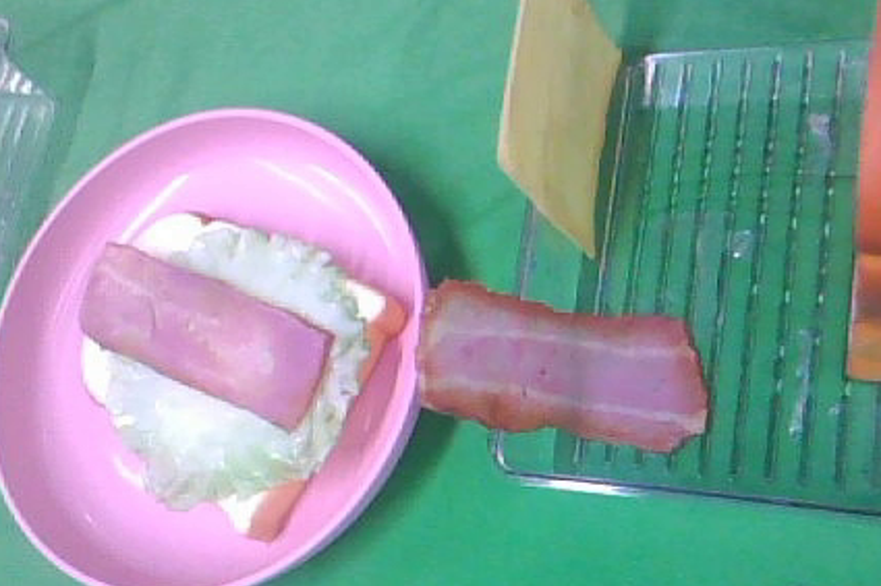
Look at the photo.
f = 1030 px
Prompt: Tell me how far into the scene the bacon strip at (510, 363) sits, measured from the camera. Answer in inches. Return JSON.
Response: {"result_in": 13.3}

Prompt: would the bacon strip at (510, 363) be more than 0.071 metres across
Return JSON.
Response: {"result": false}

